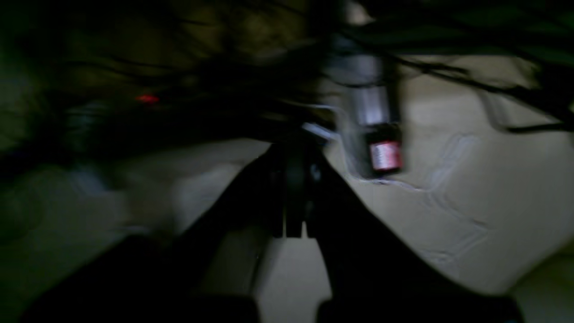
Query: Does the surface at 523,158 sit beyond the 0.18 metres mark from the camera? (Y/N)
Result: Y
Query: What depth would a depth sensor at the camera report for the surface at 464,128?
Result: 0.232 metres
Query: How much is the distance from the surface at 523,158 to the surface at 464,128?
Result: 0.076 metres
